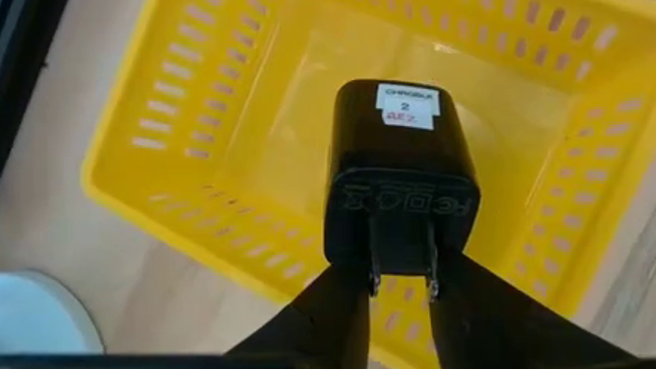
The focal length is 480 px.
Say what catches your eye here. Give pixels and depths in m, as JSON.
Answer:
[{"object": "yellow slotted plastic basket", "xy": [255, 46], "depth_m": 0.193}, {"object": "white label", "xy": [407, 105], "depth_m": 0.109}]

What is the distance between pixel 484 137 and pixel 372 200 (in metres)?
0.092

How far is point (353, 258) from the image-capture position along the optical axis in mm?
96

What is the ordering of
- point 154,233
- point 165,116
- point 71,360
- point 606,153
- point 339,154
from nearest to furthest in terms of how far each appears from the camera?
point 71,360 < point 339,154 < point 606,153 < point 154,233 < point 165,116

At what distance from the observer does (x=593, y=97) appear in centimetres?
15.3

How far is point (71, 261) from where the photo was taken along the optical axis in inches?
9.24

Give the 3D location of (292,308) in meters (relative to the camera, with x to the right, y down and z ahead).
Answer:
(-0.005, 0.019, 0.074)

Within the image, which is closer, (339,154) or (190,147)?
(339,154)

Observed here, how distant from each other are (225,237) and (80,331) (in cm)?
11.3

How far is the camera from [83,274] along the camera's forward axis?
23.3 centimetres

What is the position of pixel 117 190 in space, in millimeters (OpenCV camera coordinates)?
(-69, 2, 163)

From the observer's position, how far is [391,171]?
93mm

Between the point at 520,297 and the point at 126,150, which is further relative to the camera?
the point at 126,150

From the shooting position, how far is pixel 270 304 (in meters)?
0.201

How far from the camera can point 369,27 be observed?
18.5 centimetres

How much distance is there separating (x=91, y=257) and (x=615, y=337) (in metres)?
0.223

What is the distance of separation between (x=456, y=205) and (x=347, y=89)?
0.133 ft

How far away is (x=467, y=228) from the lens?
0.099m
